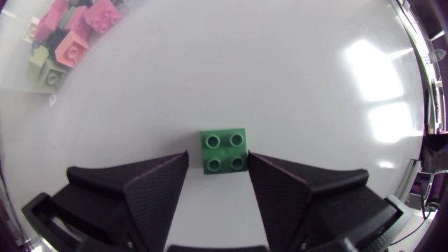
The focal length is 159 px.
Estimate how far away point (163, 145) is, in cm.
12.3
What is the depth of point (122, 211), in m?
0.036
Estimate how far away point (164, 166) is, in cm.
6.9
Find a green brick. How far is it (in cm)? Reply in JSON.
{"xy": [224, 150], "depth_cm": 10.2}
